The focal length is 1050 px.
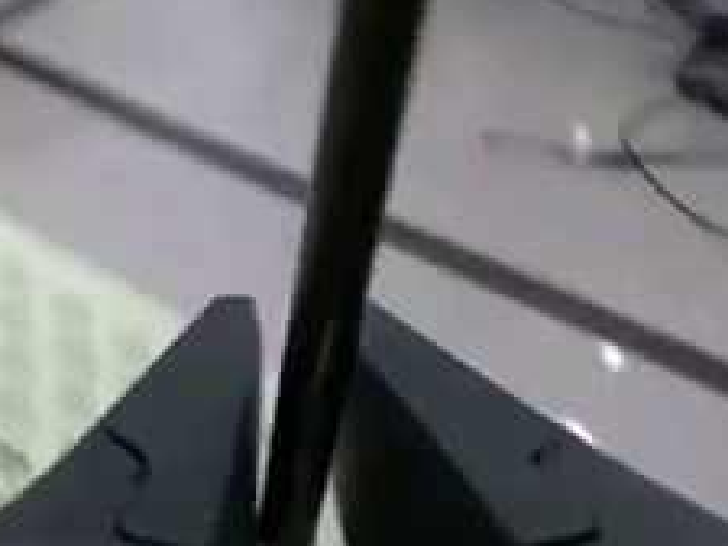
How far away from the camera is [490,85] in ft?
7.25

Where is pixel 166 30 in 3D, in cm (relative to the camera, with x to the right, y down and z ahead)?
(-43.5, -53.4, 224.1)

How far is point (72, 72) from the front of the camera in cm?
207.5

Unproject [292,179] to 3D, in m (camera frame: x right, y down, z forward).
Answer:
(-0.132, -0.169, 1.877)

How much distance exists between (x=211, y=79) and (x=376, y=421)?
2085 millimetres

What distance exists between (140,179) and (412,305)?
1.759ft

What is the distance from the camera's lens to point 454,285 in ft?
5.68

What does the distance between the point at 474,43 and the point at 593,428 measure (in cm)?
108.8

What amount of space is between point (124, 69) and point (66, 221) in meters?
0.50

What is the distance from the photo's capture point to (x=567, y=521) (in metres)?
0.07

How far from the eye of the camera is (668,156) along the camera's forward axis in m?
2.07

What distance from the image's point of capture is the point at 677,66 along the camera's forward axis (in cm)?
234.2

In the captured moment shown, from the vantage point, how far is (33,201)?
175.9cm

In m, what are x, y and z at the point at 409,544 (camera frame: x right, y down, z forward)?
(0.003, 0.020, 0.082)

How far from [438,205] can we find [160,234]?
1.616 ft

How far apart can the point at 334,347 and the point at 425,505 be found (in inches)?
0.58

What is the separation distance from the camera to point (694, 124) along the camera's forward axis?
216.7cm

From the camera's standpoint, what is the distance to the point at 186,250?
5.608 ft
